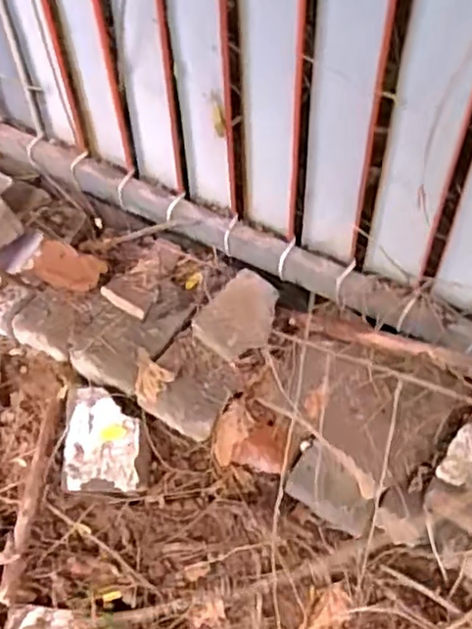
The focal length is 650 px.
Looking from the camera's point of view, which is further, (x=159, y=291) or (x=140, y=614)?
(x=159, y=291)

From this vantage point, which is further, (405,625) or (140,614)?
(140,614)

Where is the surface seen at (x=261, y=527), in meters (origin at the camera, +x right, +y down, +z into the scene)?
(0.035, 0.291, 0.889)

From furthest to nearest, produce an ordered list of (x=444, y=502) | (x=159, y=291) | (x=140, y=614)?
(x=159, y=291)
(x=140, y=614)
(x=444, y=502)

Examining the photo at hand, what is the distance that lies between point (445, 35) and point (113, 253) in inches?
23.65

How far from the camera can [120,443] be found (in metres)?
0.91

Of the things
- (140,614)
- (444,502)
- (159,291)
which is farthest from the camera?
(159,291)

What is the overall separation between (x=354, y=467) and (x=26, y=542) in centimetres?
46.4

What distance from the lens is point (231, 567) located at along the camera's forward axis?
89.1 cm

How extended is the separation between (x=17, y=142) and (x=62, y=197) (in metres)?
0.14

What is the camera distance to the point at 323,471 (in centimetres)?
87.1

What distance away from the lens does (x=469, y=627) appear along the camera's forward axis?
0.79 m

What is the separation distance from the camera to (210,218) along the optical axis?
1.01 metres

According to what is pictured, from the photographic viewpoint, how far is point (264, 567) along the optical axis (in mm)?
883

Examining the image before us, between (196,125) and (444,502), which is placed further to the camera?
(196,125)

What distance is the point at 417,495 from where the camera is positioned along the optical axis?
83.1cm

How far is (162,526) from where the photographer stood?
3.029ft

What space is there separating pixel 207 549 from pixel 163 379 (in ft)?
0.80

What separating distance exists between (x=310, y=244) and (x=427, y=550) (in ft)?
1.44

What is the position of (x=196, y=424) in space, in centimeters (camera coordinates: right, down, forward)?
(-5.4, 15.0, 89.4)

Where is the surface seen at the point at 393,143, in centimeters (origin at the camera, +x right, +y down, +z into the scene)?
(19.3, -21.0, 80.2)

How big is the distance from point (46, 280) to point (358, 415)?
0.53 metres

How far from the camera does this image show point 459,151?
0.73 metres
